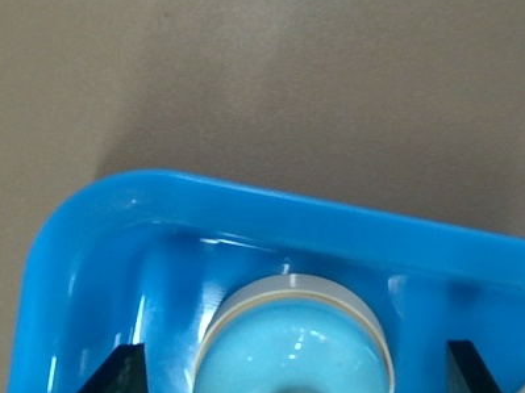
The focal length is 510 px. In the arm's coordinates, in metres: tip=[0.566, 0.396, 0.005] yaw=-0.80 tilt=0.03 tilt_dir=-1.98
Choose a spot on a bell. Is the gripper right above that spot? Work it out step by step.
Bell: at (290, 377)
Where the gripper would land: (295, 351)
Error right in the image ≈ 0.000 m
Error up in the image ≈ 0.007 m (as if seen from straight overhead; perspective puts the point's pixel below the landing spot)
Image right, in the arm's axes = (cos(yaw), sin(yaw)) = (cos(-0.80), sin(-0.80)) = (0.697, -0.717)
Image up, in the arm's axes = (-sin(yaw), cos(yaw)) = (0.717, 0.697)
Move = error right × image right + error up × image up = 0.000 × (0.697, -0.717) + 0.007 × (0.717, 0.697) = (0.005, 0.005) m
New position = tip + move = (0.566, 0.396) + (0.005, 0.005) = (0.571, 0.401) m
Length of the move = √(0.005² + 0.005²) = 0.007 m
Lined up (within 0.02 m)? 0.007 < 0.02, so yes
